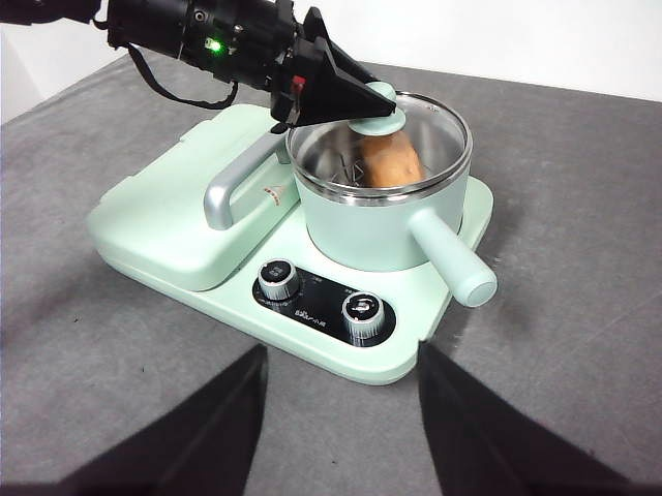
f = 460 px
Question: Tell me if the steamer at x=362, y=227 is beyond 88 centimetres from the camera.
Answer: No.

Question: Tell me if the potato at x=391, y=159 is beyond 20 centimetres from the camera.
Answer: Yes.

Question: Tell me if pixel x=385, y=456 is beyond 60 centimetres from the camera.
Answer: No.

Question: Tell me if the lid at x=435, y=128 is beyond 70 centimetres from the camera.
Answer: No.

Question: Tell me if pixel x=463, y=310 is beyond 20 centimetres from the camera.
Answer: Yes.

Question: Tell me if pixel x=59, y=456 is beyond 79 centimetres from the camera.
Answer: No.

